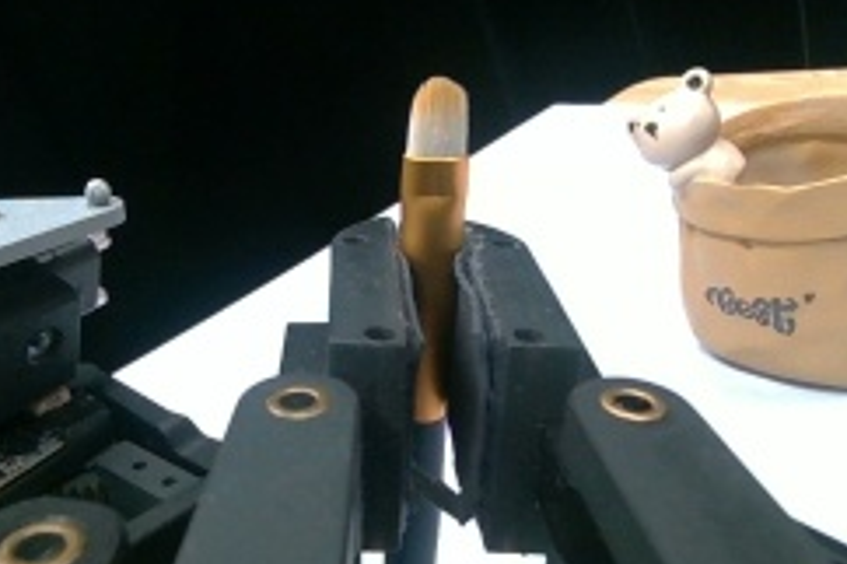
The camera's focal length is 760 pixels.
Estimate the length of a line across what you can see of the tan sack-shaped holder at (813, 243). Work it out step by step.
Real size: about 9.9 cm
Edges: (808, 99), (830, 382)
Size in the image = sqrt((830 - 808)^2 + (382 - 99)^2) = 284 px
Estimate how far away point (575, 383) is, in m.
0.08
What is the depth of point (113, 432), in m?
0.19
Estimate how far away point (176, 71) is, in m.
1.06
